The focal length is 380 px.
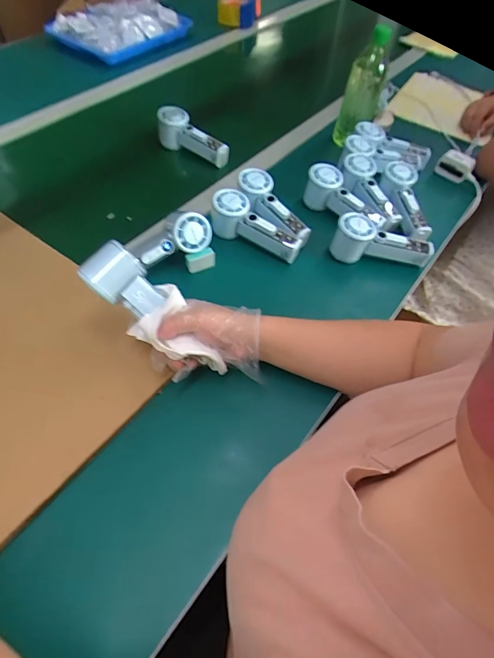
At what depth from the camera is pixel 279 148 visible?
805mm

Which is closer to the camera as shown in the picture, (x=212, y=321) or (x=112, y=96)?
(x=212, y=321)

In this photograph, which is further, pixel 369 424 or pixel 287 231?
pixel 287 231

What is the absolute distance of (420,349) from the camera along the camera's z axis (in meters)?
0.435

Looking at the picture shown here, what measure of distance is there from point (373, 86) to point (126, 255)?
602mm

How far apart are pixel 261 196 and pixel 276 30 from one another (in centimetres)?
117.2

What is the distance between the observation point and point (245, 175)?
24.05 inches

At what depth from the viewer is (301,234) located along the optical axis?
589 millimetres

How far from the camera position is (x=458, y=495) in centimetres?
20.5

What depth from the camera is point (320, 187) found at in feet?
2.081

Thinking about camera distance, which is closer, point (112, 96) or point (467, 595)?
point (467, 595)

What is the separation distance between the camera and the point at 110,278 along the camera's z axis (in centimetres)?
42.3

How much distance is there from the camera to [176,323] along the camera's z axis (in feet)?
1.377

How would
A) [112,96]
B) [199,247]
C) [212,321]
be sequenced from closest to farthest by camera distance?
[212,321] → [199,247] → [112,96]

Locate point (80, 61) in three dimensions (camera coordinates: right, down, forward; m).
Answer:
(-0.449, -0.723, 1.038)

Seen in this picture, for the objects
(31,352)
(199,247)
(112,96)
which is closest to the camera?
(31,352)

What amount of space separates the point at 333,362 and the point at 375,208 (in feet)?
1.082

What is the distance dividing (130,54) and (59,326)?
0.889m

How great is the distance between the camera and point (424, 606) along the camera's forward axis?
15.1cm

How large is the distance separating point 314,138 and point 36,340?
2.180 ft

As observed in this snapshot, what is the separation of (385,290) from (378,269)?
0.129ft

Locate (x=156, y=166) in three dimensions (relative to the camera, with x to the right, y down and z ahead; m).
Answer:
(-0.184, -0.330, 0.778)

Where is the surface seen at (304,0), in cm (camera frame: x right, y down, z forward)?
(23.1, -131.5, 153.8)
